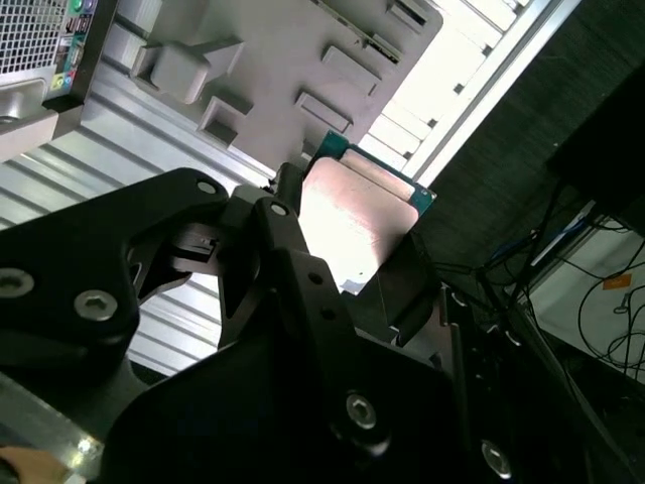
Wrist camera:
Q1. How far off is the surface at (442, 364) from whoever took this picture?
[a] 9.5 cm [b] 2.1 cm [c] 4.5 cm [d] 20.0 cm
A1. a

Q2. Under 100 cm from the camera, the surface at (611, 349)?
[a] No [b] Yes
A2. a

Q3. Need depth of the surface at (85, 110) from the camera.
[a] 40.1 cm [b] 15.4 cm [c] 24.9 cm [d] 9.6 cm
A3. a

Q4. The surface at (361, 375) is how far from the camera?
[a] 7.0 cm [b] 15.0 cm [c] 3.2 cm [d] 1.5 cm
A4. a

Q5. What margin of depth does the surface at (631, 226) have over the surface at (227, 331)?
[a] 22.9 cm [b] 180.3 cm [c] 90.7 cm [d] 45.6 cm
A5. c

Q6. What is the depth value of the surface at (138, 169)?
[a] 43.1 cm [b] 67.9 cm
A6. a

